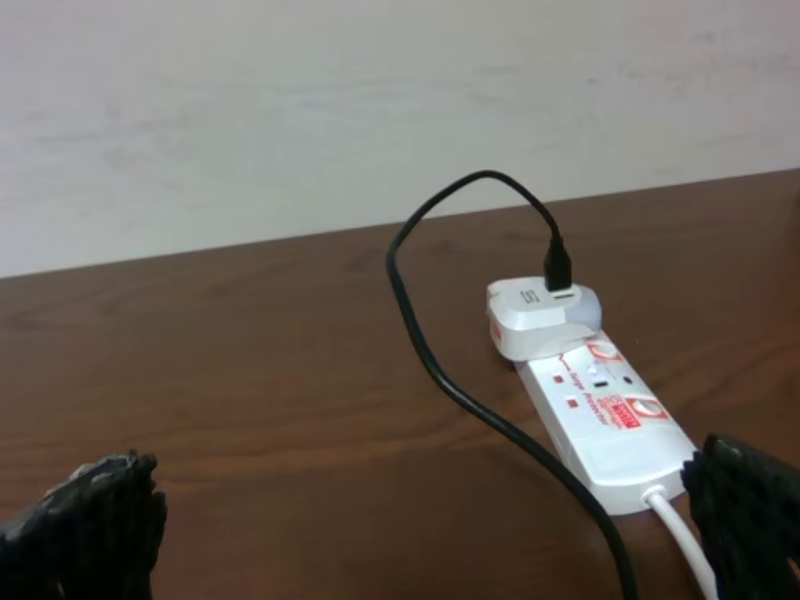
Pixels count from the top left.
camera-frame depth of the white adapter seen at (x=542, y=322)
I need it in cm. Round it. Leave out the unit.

34

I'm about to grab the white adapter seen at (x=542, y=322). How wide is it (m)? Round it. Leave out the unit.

0.07

